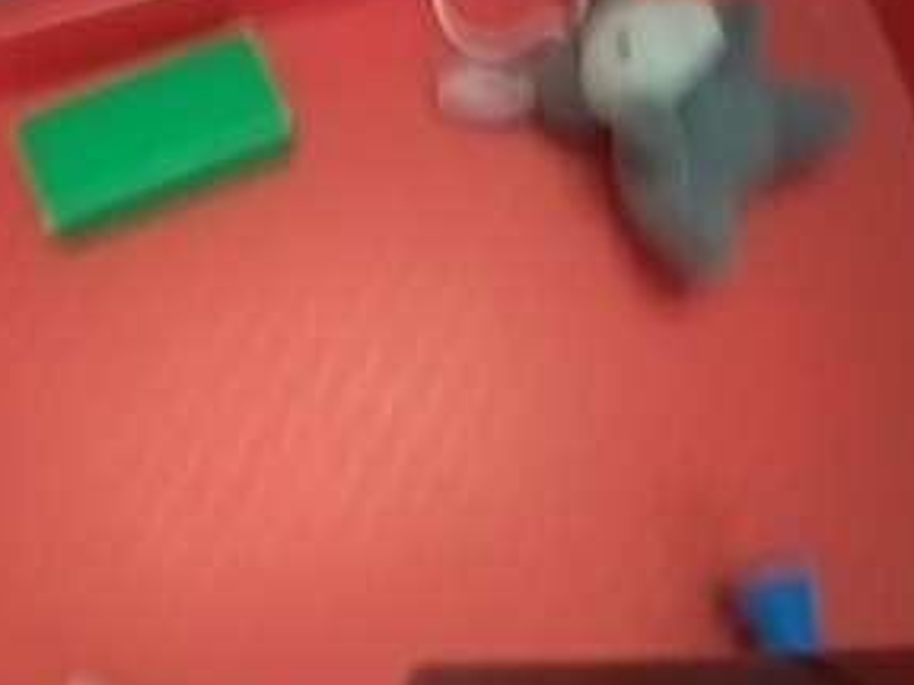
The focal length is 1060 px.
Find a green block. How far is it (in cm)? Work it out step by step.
Position in the image: (148, 135)
Edges: (26, 182), (272, 85)
Size in pixels = sqrt((272 - 26)**2 + (182 - 85)**2) = 264 px
Actual size ~ 6.2 cm
Distance from the camera = focal length * actual size / size in pixels = 1060 * 6.2 / 264 = 24.9 cm
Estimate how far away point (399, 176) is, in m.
0.251
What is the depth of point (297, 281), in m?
0.249
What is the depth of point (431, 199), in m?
0.250
